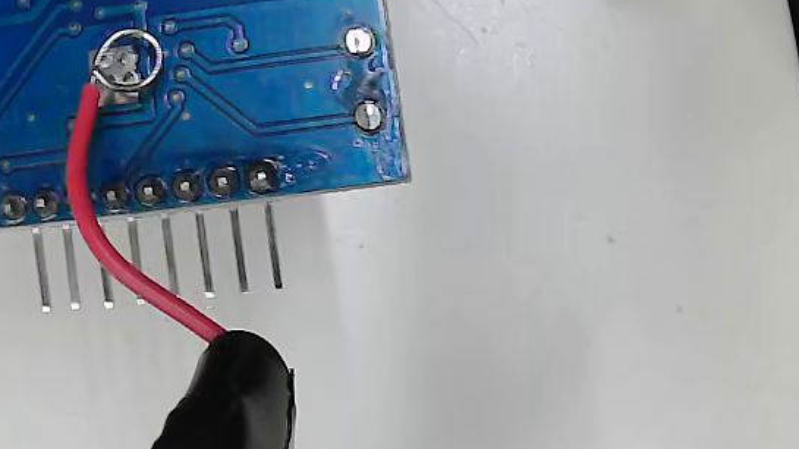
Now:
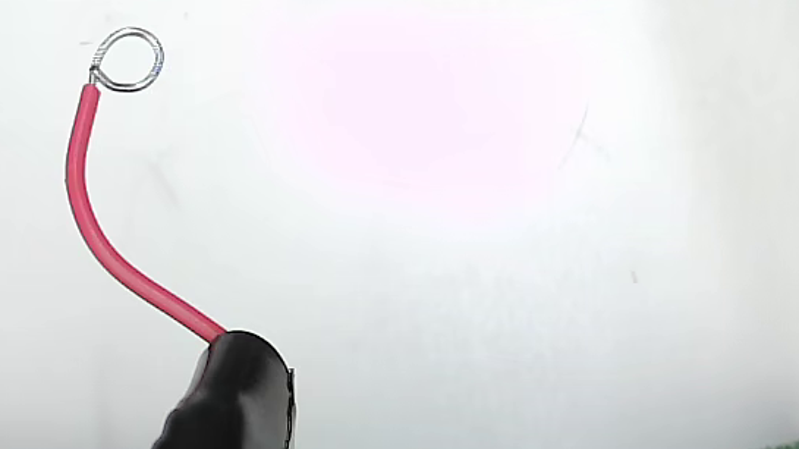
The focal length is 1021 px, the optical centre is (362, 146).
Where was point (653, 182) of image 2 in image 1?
out of view
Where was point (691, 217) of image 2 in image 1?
out of view
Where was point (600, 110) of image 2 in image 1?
out of view
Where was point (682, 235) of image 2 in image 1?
out of view
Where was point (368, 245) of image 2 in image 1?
out of view
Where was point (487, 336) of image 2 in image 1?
out of view
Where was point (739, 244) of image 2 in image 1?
out of view
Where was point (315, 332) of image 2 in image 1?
out of view
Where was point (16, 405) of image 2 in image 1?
out of view
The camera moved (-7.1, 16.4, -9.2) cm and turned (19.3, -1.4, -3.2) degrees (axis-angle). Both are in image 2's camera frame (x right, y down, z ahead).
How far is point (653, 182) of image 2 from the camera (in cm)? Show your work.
In image 1: out of view, so can't triangulate
Estimated depth ≈ 25.2 cm
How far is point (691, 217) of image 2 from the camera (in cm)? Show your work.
In image 1: out of view, so can't triangulate
Estimated depth ≈ 24.8 cm
